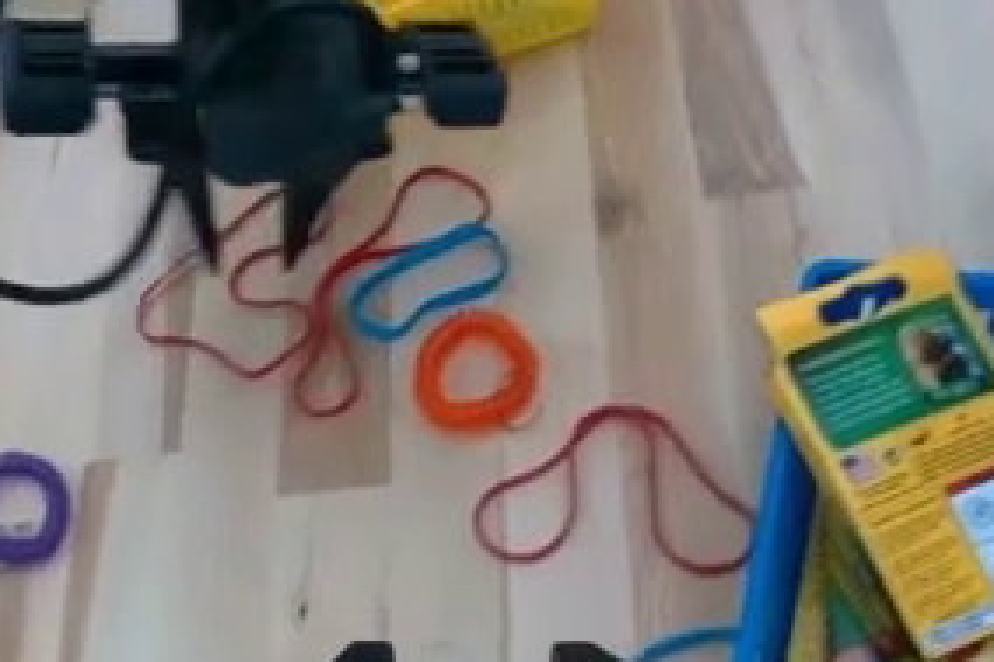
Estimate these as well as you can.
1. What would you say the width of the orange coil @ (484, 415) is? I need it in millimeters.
49
